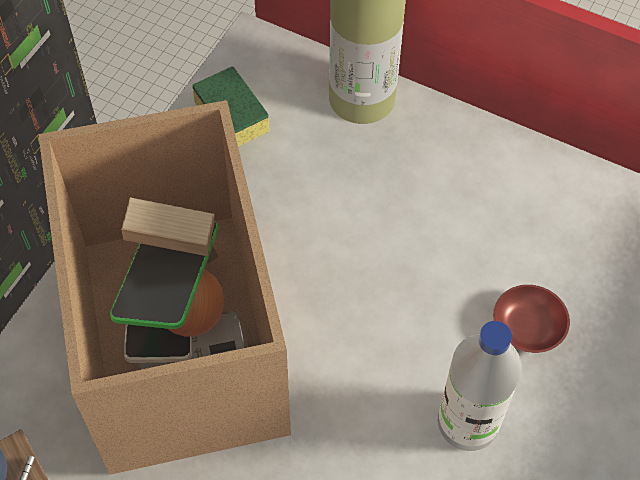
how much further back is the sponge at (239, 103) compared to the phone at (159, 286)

0.27 m

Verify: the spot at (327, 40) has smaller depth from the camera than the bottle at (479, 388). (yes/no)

No

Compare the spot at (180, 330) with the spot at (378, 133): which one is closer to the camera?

The spot at (180, 330)

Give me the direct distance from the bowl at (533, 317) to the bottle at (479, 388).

0.24 m

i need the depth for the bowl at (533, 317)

1.30 m

